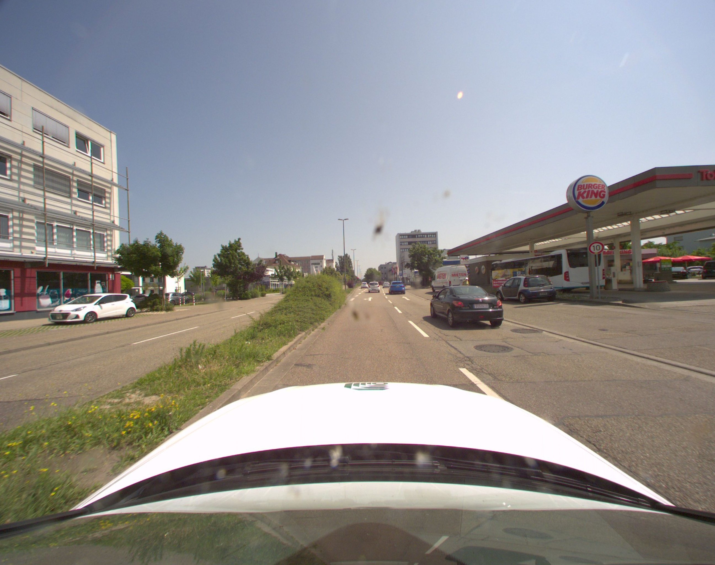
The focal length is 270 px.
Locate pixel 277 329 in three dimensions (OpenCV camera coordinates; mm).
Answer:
(-2173, 1229, 6847)

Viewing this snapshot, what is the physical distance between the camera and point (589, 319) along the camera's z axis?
8.64 metres

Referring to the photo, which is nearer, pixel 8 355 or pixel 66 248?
pixel 8 355

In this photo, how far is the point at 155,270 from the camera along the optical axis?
718 inches

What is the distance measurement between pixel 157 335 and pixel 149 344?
6.80 feet

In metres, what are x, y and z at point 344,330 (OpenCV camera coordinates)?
(-0.59, 1.55, 8.50)

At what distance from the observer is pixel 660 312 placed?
8650 millimetres

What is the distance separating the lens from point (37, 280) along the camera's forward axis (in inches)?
638

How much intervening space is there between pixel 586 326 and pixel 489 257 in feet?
115

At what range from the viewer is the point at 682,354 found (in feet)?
16.2

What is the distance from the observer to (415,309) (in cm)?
1464

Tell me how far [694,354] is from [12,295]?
27.7 meters

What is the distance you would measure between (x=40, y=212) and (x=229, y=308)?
1184cm

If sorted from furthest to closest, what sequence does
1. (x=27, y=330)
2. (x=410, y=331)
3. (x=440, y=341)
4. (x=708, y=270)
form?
(x=708, y=270) → (x=27, y=330) → (x=410, y=331) → (x=440, y=341)

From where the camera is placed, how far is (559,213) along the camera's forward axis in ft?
58.1

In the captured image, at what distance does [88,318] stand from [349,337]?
1523cm

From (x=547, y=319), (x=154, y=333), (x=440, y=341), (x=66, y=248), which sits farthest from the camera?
(x=66, y=248)

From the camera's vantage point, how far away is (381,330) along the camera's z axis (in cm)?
845

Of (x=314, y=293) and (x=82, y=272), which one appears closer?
(x=314, y=293)

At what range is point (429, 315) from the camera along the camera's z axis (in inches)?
463

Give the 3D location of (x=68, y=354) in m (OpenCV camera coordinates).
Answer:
(-7.93, 1.97, 7.22)

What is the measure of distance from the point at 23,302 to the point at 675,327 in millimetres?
28978

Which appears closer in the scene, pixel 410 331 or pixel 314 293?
pixel 410 331
